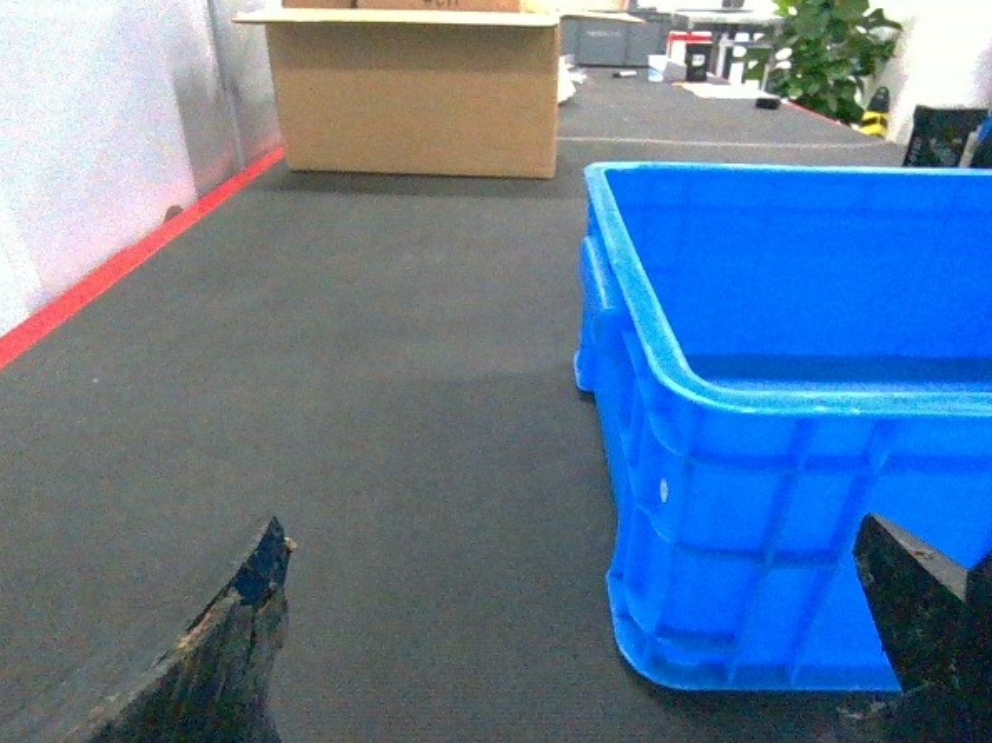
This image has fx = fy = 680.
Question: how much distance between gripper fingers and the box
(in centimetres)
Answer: Right now, the box is 19 centimeters from the gripper tips.

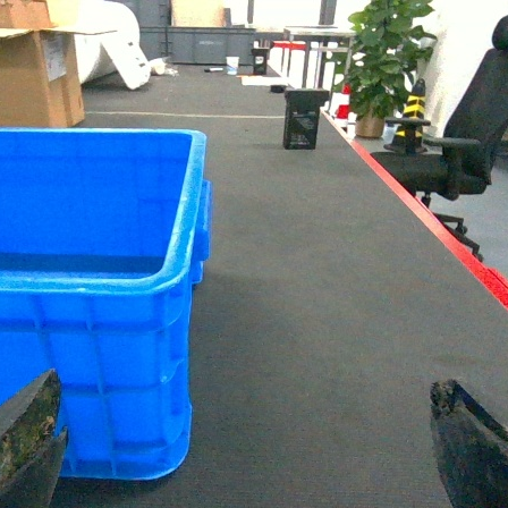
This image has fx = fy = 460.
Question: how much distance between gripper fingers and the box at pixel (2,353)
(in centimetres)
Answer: Right now, the box at pixel (2,353) is 20 centimeters from the gripper tips.

